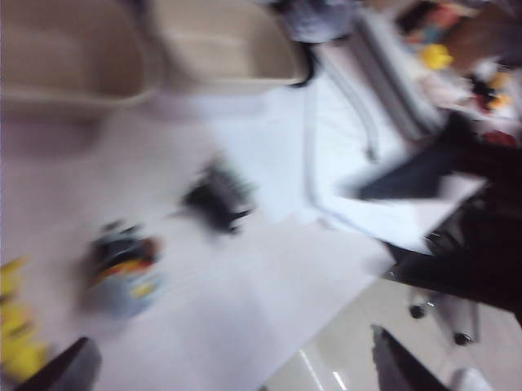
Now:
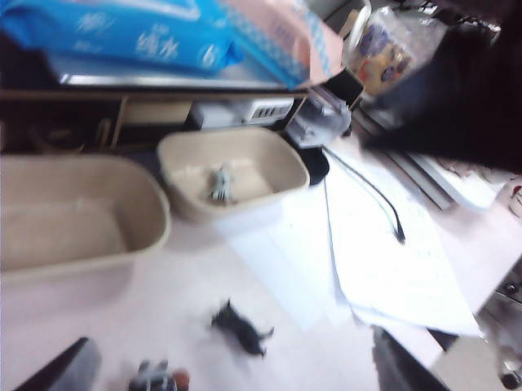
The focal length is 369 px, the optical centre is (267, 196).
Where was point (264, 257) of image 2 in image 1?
[243, 147]
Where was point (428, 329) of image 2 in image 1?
[385, 242]
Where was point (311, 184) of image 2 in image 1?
[296, 85]
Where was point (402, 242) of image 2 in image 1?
[372, 162]
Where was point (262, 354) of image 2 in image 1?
[234, 233]
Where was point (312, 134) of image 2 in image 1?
[306, 28]
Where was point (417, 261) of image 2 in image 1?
hidden
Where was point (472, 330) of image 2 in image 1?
[419, 249]
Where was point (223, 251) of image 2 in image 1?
[202, 131]
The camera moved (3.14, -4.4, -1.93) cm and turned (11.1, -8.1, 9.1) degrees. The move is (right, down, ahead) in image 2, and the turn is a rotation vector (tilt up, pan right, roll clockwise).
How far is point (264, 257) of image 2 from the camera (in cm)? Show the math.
In image 1: (243, 147)
Lens distortion: small
Corrected for the turn = (243, 147) rotated by (-11.1, 8.1, -9.1) degrees = (293, 219)
Shift in y = 219 - 257 = -38 px
Pixels from centre = 219 - 196 = 23 px
Depth = (focal length * move down - pixels from centre * move ahead) / shift = (369 * (-4.4) - 23 * (-1.93)) / (-38) = (-1623.6 - (-44.39)) / (-38) = -1579.21 / (-38) = 41.6 cm
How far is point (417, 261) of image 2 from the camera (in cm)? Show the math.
In image 1: hidden, so can't triangulate
Depth by eye: about 53.1 cm
